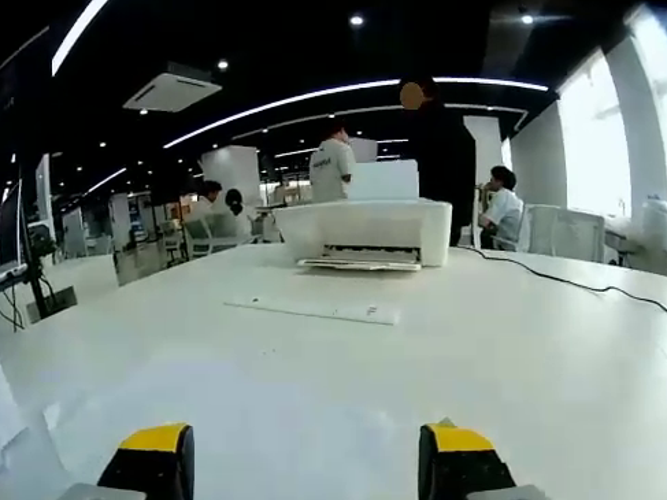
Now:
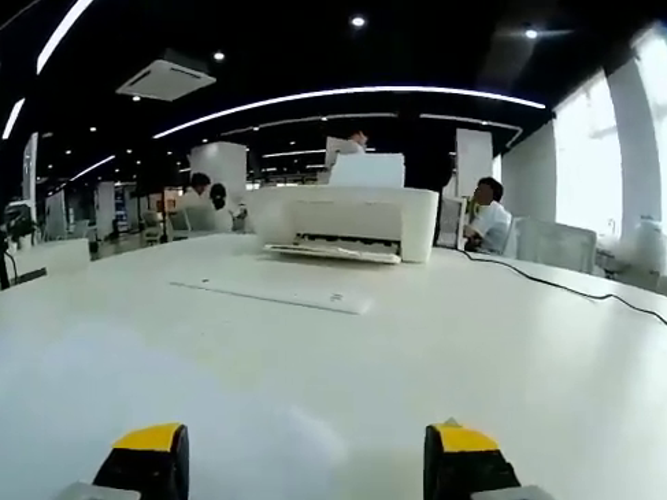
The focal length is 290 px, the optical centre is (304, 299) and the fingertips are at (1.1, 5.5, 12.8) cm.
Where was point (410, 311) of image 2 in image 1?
[432, 318]
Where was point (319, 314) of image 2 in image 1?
[359, 326]
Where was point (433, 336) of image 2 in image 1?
[451, 339]
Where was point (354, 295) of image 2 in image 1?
[384, 305]
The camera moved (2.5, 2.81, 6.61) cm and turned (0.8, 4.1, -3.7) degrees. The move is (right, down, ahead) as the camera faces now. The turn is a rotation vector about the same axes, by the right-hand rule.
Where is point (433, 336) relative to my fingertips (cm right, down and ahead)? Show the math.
In image 1: (451, 339)
Lens distortion: too large to triangulate
Depth ≈ 23.8 cm
Right of the camera ≈ 11.4 cm
Down from the camera ≈ 3.3 cm
Offset = (right, down, depth) - fingertips = (11.4, 3.3, 23.8) - (1.1, 5.5, 12.8) = (10.3, -2.2, 11.0) cm
Between the fingers? no
